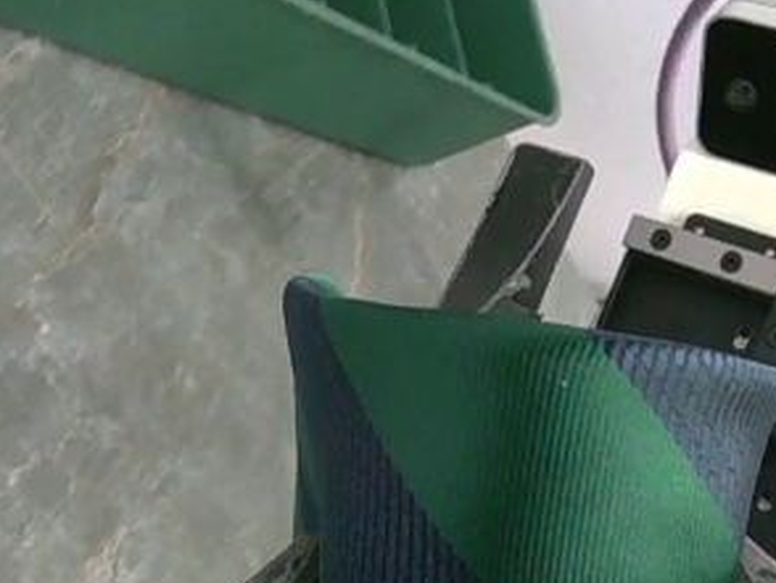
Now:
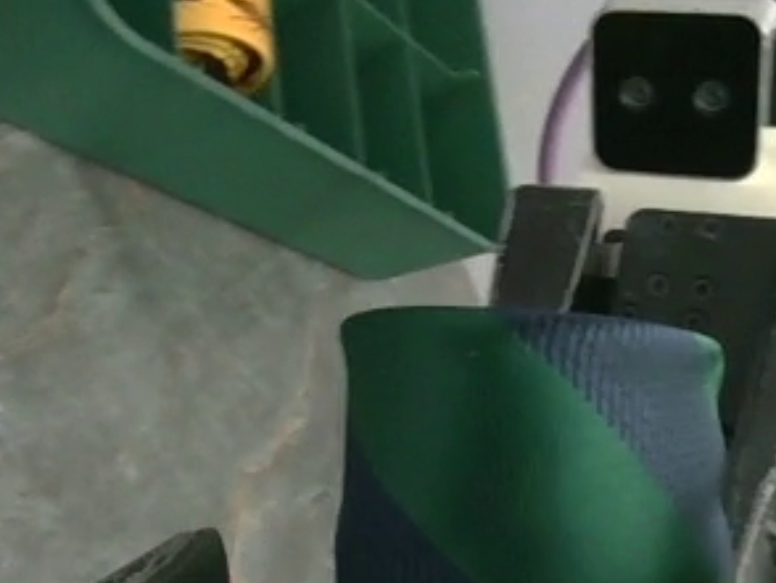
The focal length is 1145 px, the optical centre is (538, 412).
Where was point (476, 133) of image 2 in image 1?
[508, 0]
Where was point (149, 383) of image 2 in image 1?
[197, 291]
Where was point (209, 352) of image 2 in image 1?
[255, 254]
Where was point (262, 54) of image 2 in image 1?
out of view
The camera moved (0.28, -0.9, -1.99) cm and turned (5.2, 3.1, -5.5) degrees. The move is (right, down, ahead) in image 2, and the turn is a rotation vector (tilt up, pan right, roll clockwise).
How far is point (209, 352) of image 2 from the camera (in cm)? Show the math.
In image 1: (255, 254)
Lens distortion: small
Corrected for the turn = (255, 254) rotated by (-5.2, -3.1, 5.5) degrees = (203, 328)
Parallax in y = 328 − 352 = -24 px
Pixels from centre = 328 − 412 = -84 px
Depth = (focal length × move down − pixels from centre × move ahead) / parallax = (1145 × (-0.9) − (-84) × (-1.99)) / (-24) = (-1030.5 − 167.16) / (-24) = -1197.66 / (-24) = 49.9 cm
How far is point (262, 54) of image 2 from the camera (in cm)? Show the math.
In image 1: out of view, so can't triangulate
Depth by eye ≈ 45.5 cm
